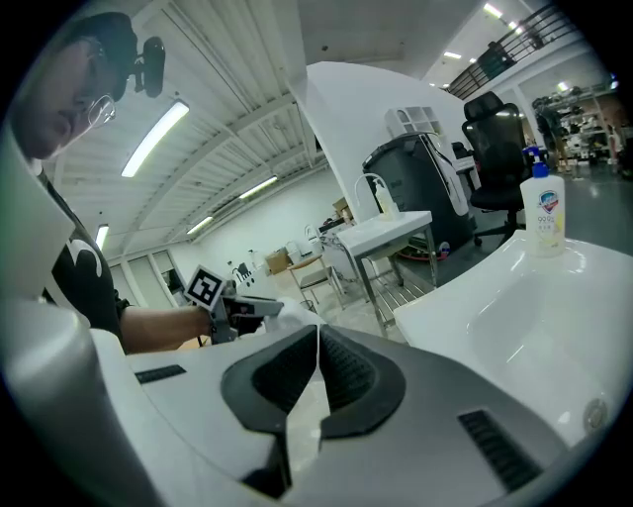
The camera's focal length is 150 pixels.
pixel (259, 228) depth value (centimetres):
471
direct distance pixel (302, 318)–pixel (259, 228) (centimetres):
492
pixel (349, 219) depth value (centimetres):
177
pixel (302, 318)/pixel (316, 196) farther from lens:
pixel (316, 196)
